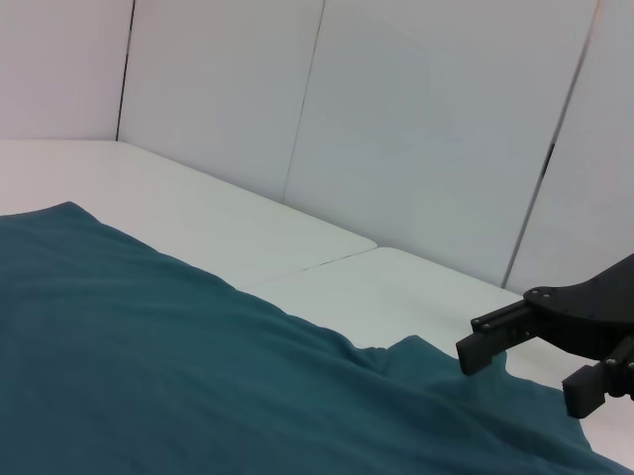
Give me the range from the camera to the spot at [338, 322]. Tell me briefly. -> The camera is 0.608 metres from the spot at [338, 322].
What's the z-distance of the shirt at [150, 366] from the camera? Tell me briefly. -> Its depth is about 0.449 metres.
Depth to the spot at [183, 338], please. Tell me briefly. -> The depth is 0.499 metres.
